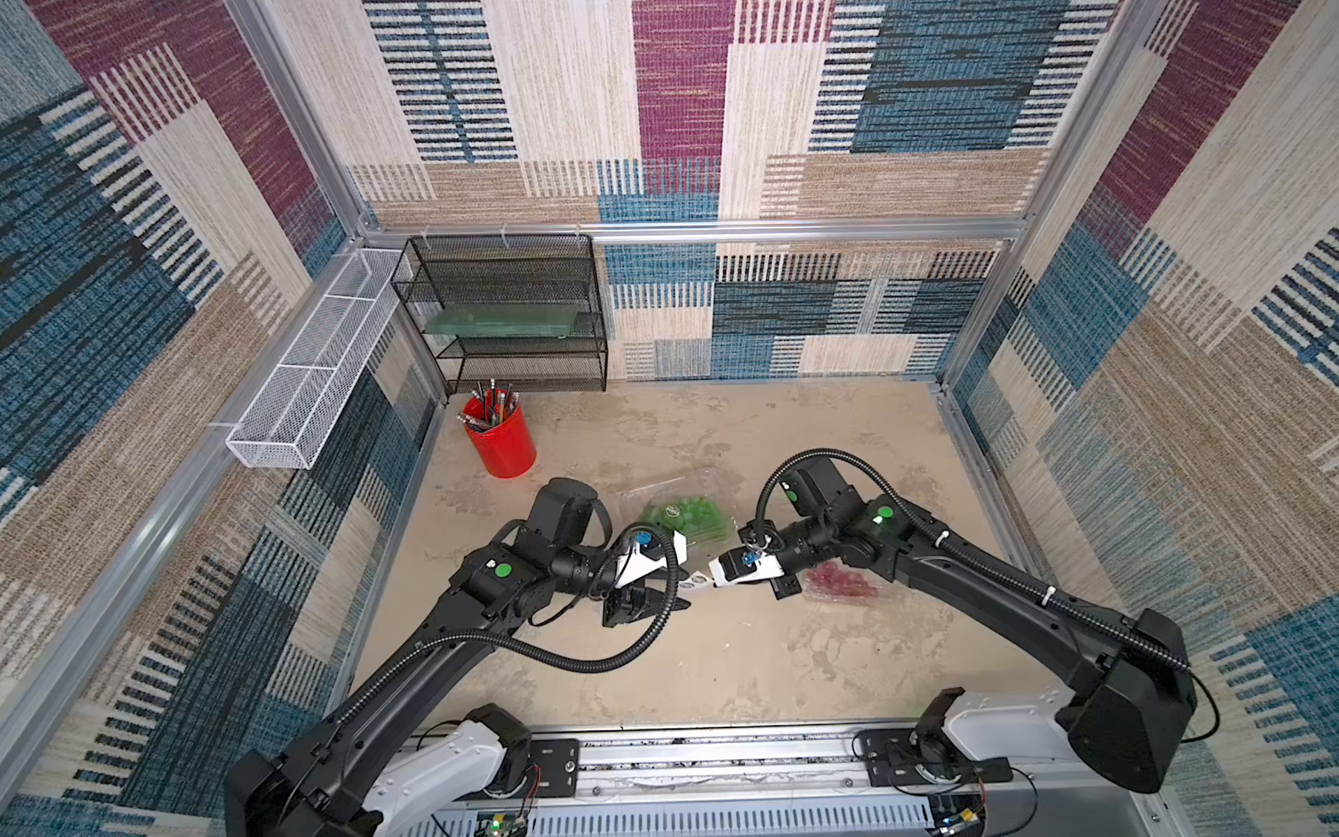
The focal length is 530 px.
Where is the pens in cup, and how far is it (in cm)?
(491, 408), 101.3 cm
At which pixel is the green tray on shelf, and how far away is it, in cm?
(465, 320), 100.0 cm
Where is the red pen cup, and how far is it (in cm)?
(496, 426), 97.2 cm
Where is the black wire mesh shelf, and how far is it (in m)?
(489, 308), 1.092 m
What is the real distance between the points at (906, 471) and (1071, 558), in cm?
30.2
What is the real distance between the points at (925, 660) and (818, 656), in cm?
16.9
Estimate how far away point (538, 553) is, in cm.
56.5
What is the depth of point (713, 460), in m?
1.099
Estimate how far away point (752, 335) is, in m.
1.183
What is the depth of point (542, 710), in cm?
80.6
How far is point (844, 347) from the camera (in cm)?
121.5
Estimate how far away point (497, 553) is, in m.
0.541
